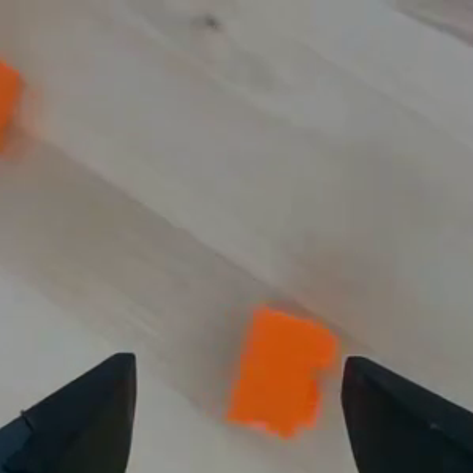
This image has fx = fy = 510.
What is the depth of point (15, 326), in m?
0.193
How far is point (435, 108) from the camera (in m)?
0.156
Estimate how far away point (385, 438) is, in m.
0.085
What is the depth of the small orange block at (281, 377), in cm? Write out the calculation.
Actual size ≈ 3.5 cm
Opposite edges: (266, 429), (299, 319)
Size in pixels = √((299 - 266)² + (429 - 319)²) = 115 px
Distance from the camera = focal length × actual size / size in pixels = 510 × 3.5 / 115 = 15.5 cm
